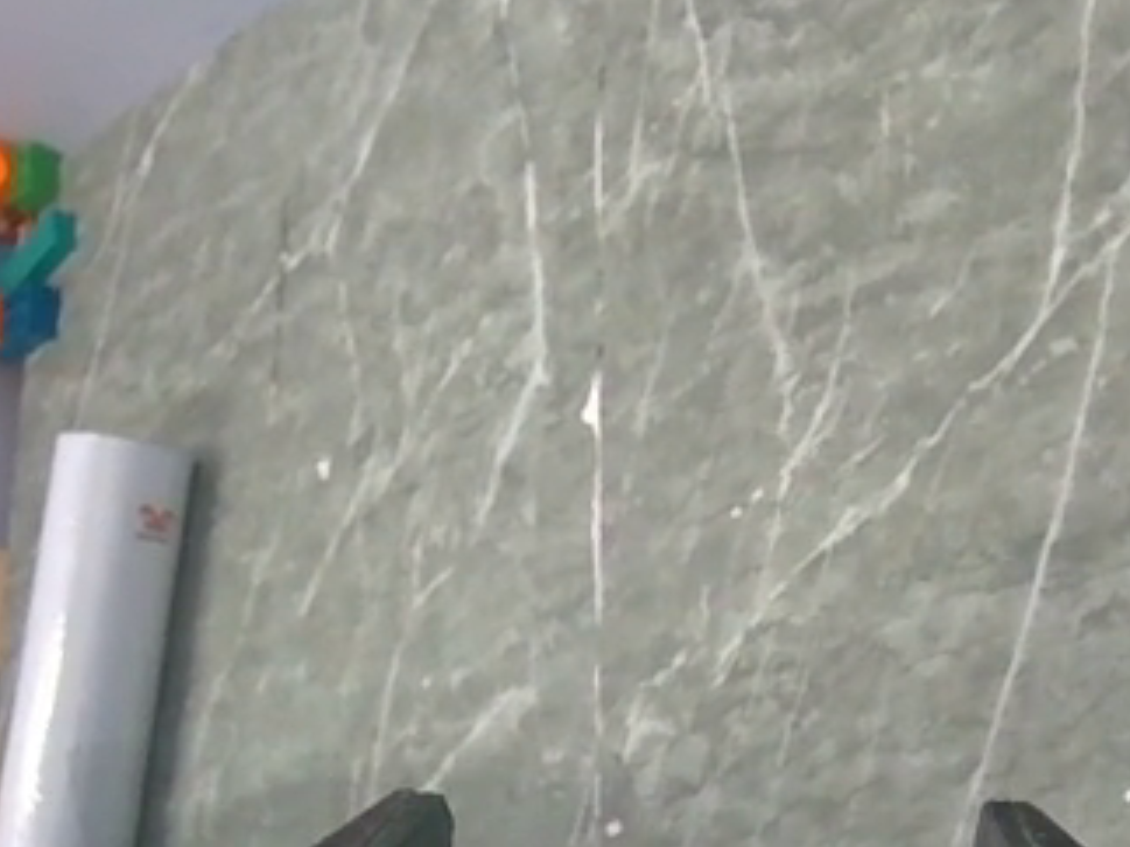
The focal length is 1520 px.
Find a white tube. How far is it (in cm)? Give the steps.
Pixel: (75, 761)
Endpoints: (14, 692), (152, 713)
Size in the image = √((152 − 14)² + (713 − 692)²) = 140 px
Actual size ≈ 6.4 cm
Depth = focal length × actual size ÷ size in the image = 1520 × 6.4 ÷ 140 = 69.5 cm
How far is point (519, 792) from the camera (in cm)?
58.5
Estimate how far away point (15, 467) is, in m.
0.921
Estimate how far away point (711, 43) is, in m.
0.577
